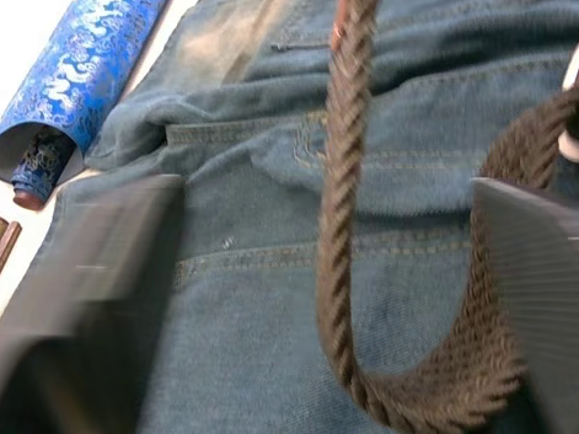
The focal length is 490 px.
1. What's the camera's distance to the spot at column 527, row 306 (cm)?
8.6 centimetres
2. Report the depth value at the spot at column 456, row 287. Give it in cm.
15.7 centimetres
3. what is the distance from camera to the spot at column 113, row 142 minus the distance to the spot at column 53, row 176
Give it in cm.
-9.8 centimetres
